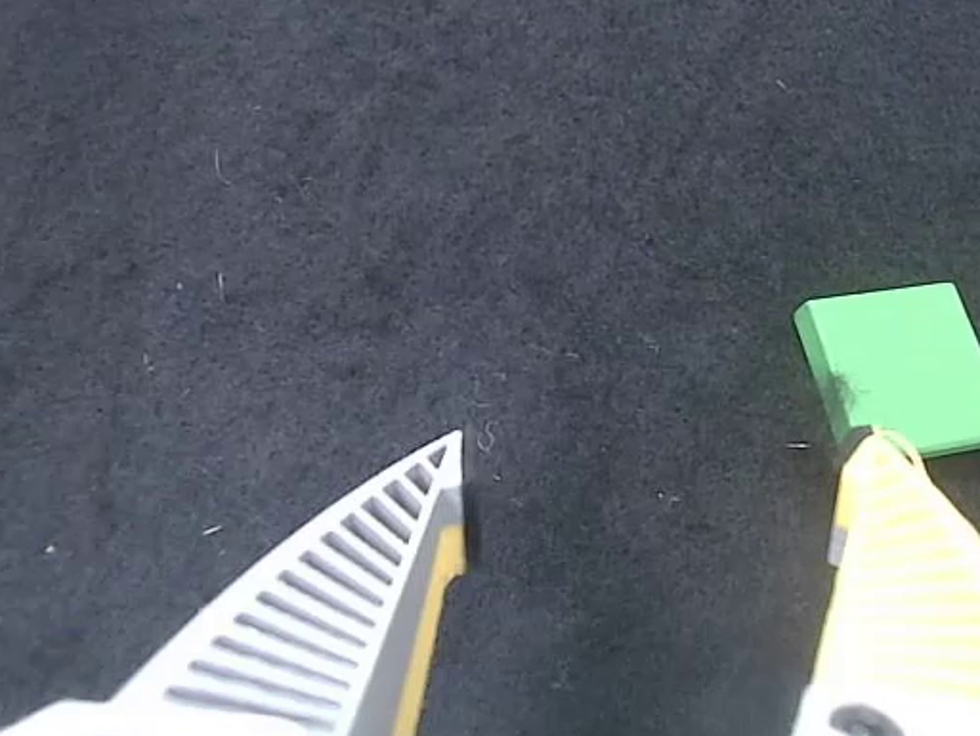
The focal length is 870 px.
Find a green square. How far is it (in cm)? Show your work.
Location: (896, 360)
Opposite edges: (875, 293), (932, 456)
Apparent size = √((932 − 875)² + (456 − 293)²) = 173 px
Actual size ≈ 3.4 cm
Depth = focal length × actual size / apparent size = 870 × 3.4 / 173 = 17.1 cm
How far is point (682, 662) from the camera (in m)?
0.16
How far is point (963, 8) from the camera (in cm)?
22.7
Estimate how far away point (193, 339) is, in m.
0.17
